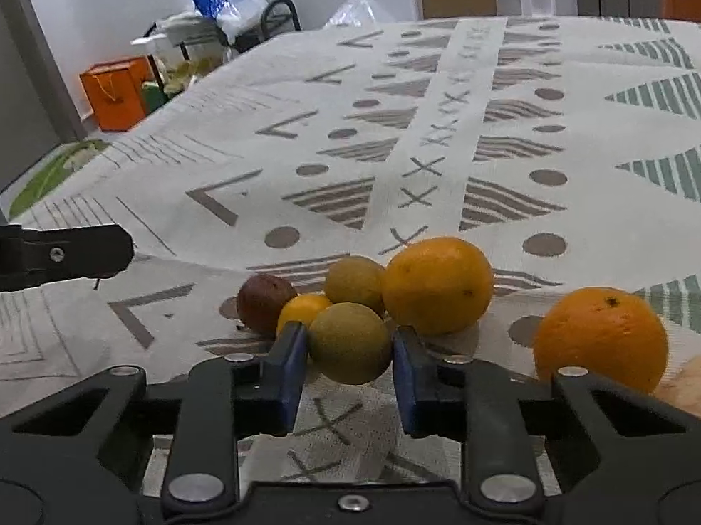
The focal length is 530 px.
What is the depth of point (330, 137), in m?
0.330
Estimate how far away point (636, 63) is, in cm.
33.0
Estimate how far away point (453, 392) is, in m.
0.093
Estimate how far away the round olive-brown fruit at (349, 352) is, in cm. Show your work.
Physical size ≈ 2.0 cm
Endpoints: (349, 302), (349, 383)
Apparent size = 383 - 302 = 81 px
Depth = focal length * physical size / apparent size = 530 * 2.0 / 81 = 13.1 cm
